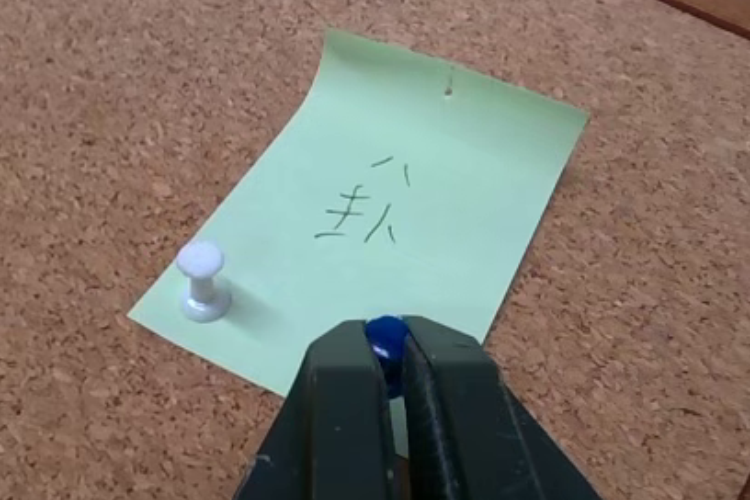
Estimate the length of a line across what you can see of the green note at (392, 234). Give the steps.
Physical span: about 4.9 cm
Opposite edges: (255, 165), (503, 290)
Apparent span = sqrt((503 - 255)^2 + (290 - 165)^2) = 278 px
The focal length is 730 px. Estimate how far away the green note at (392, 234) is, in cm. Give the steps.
Distance from the camera = focal length * physical span / apparent span = 730 * 4.9 / 278 = 12.9 cm
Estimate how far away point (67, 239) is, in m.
0.120
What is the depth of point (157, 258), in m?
0.119
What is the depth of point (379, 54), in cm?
15.2
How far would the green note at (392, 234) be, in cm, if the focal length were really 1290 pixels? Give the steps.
Distance from the camera = focal length * physical span / apparent span = 1290 * 4.9 / 278 = 22.7 cm
